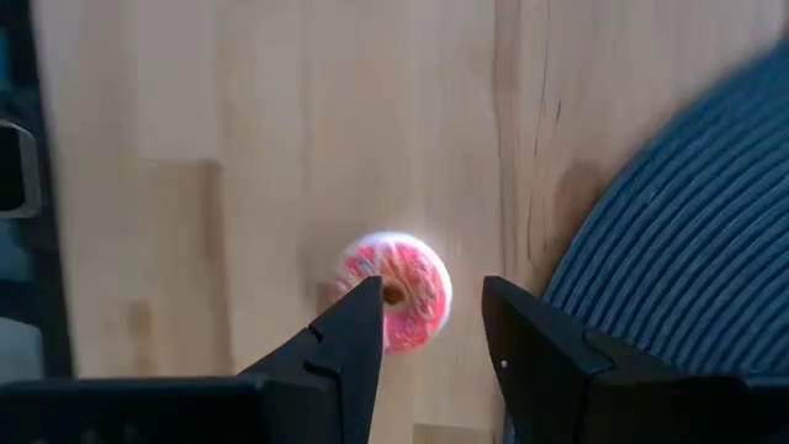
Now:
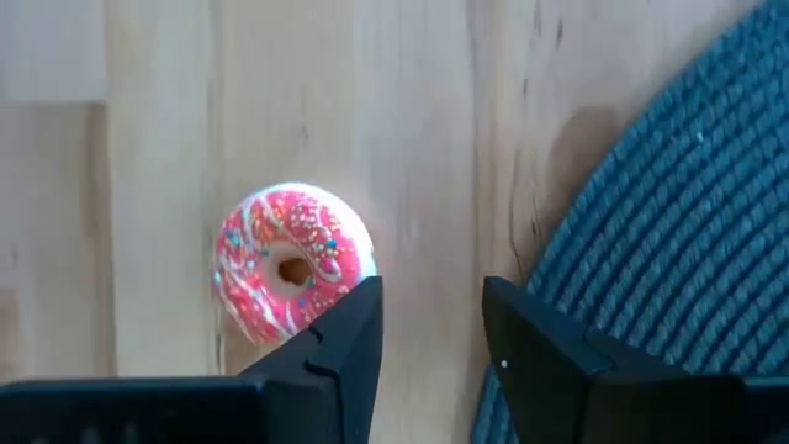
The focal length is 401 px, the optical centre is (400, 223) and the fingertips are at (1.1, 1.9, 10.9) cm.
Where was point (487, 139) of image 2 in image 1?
[509, 184]
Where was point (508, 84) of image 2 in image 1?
[523, 145]
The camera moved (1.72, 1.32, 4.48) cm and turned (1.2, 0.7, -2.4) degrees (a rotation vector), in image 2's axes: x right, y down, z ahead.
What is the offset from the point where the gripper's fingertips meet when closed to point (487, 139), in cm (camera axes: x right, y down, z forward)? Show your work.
Match in image 1: (509, 184)
Lens distortion: small
With the camera's turn undone = (509, 184) rotated by (-1.2, -0.7, 2.4) degrees = (505, 197)
Disparity in y = 197 - 139 = 58 px
Pixels from centre = 197 - 223 = -26 px
Depth = (focal length * move down - pixels from centre * move ahead) / disparity = (401 * 1.32 - (-26) * 4.48) / 58 = (529.32 - (-116.48)) / 58 = 645.8 / 58 = 11.1 cm
Right of the camera = (x - centre x) * depth / focal length = (487 - 400) * 11.1 / 401 = 2.4 cm
Down from the camera = (y - centre y) * depth / focal length = (139 - 223) * 11.1 / 401 = -2.3 cm
From the fingertips = (right, down, depth) - fingertips = (2.4, -2.3, 11.1) - (1.1, 1.9, 10.9) = (1.3, -4.2, 0.2) cm
Between the fingers? no
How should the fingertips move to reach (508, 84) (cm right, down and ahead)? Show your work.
Match in image 1: (523, 145)
Lens distortion: small
With the camera's turn undone = (523, 145) rotated by (-1.2, -0.7, 2.4) degrees = (520, 159)
Disparity in y = 159 - 84 = 75 px
Pixels from centre = 159 - 223 = -64 px
Depth = (focal length * move down - pixels from centre * move ahead) / disparity = (401 * 1.32 - (-64) * 4.48) / 75 = (529.32 - (-286.72)) / 75 = 816.04 / 75 = 10.9 cm
Right of the camera = (x - centre x) * depth / focal length = (508 - 400) * 10.9 / 401 = 2.9 cm
Down from the camera = (y - centre y) * depth / focal length = (84 - 223) * 10.9 / 401 = -3.8 cm
From the fingertips = (right, down, depth) - fingertips = (2.9, -3.8, 10.9) - (1.1, 1.9, 10.9) = (1.8, -5.7, 0.0) cm
Between the fingers? no
